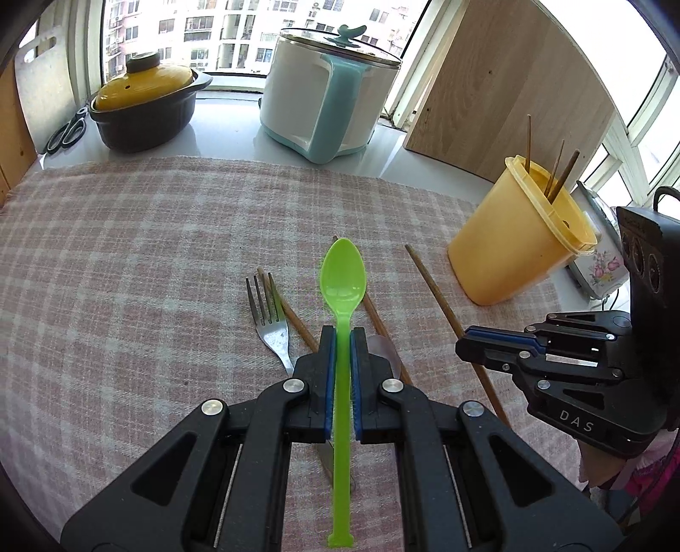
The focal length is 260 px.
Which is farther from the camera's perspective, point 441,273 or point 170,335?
point 441,273

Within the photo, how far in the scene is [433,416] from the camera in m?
0.06

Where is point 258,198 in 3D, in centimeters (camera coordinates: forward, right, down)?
(25.3, -8.5, -7.2)

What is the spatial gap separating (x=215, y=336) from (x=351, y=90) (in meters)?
0.25

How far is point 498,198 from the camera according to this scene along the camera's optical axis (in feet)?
0.70

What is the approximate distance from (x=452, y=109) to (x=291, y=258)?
377 mm

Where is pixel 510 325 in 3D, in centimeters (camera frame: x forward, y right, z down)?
(27.0, 21.0, 7.1)

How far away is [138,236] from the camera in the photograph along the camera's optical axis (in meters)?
0.19

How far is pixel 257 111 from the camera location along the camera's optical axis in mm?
356

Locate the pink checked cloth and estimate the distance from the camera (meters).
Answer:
[128, 255], 0.176 meters

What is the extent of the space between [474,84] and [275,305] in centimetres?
45.6

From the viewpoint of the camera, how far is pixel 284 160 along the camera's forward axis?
0.991 feet

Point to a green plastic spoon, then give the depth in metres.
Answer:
[342,280], 0.139 metres

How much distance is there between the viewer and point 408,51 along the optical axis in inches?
14.03

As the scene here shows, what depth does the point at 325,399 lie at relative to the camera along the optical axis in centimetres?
7.5

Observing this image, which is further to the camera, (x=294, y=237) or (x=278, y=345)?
(x=294, y=237)

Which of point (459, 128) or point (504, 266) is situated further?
point (459, 128)

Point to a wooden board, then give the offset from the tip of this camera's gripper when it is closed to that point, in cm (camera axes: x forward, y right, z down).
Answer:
[510,85], offset (18.1, 30.9, -36.7)

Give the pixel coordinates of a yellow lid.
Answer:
(147, 84)

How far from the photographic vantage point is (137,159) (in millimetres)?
231

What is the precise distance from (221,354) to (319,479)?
115 millimetres
